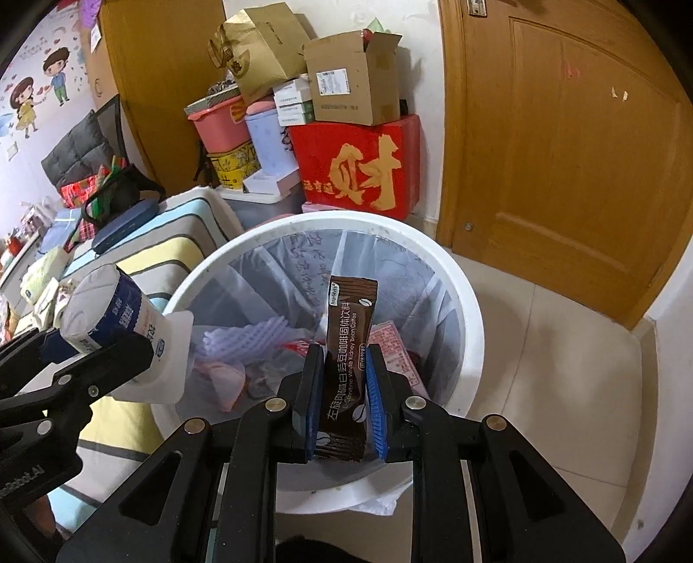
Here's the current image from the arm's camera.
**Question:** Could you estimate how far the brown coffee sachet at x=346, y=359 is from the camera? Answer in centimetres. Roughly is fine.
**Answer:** 12 centimetres.

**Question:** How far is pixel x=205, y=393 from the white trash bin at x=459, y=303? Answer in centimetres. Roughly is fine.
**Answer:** 19 centimetres.

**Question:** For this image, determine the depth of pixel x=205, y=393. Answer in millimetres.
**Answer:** 168 millimetres.

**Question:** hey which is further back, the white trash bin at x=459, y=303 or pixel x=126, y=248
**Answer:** Pixel x=126, y=248.

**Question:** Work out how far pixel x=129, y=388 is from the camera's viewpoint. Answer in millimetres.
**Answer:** 107 millimetres.

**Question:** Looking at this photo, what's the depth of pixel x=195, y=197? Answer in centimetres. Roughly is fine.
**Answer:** 36 centimetres.

